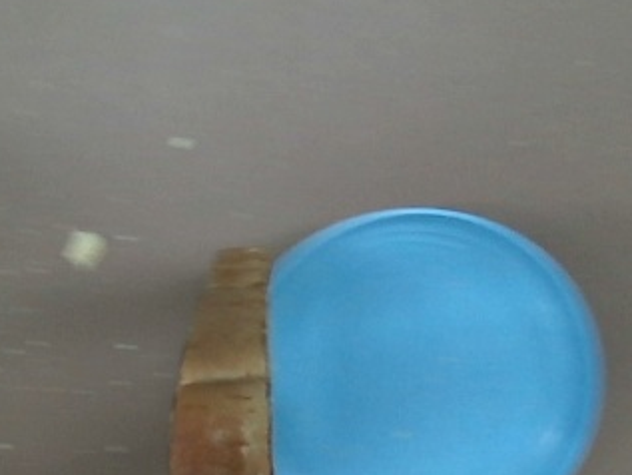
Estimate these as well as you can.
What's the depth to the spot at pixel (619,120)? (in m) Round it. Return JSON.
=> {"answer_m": 0.42}
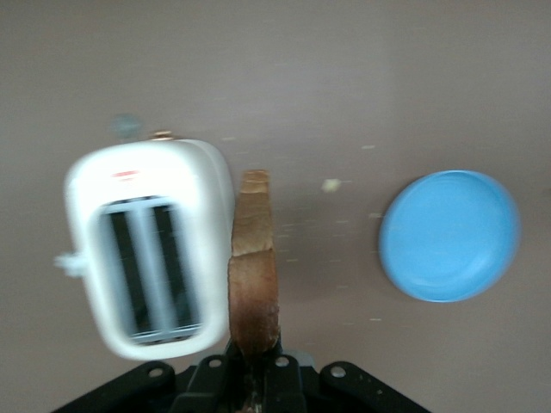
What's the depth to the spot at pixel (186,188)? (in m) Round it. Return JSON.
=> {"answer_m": 0.31}
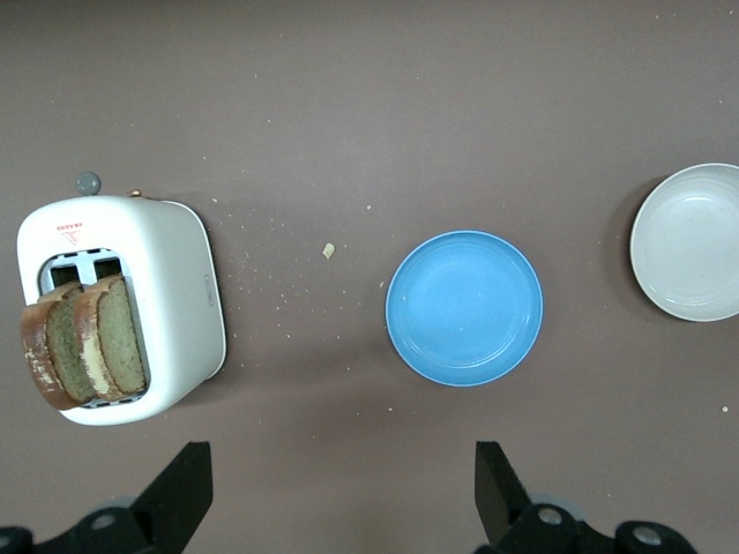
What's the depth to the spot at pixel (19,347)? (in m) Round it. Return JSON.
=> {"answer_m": 0.58}
